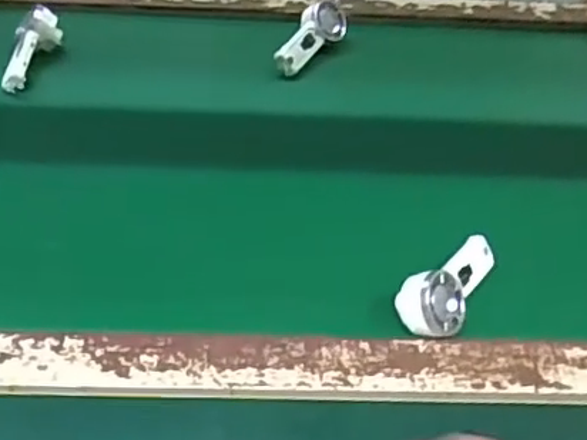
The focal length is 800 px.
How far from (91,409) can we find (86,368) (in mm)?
27

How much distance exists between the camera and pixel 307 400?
1.468ft

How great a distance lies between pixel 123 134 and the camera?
690 millimetres

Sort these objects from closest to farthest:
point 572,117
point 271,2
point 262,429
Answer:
point 262,429 → point 572,117 → point 271,2

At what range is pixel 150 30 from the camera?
73.3cm

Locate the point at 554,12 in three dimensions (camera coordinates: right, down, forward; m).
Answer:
(0.254, -0.202, 0.785)

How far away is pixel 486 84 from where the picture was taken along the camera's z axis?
0.718 m

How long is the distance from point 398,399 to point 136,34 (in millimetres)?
434

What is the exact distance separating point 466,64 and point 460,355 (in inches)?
13.58

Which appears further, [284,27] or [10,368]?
[284,27]

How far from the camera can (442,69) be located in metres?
0.730

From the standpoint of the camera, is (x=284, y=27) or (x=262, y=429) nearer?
(x=262, y=429)

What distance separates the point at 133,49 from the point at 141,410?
382mm

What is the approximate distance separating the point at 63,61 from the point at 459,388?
0.436 metres

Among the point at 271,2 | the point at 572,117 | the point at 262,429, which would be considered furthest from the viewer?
the point at 271,2

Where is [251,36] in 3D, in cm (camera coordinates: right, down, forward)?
(-3.9, -17.0, 73.9)

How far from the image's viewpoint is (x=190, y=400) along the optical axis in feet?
1.448

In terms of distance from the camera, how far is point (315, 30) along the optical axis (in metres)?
0.711

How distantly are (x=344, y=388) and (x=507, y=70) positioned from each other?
39.3 centimetres

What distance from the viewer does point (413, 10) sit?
2.545 ft

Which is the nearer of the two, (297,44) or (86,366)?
(86,366)

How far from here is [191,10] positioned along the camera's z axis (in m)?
0.760

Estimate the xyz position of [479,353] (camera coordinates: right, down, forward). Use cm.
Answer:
(11.0, 7.9, 47.5)
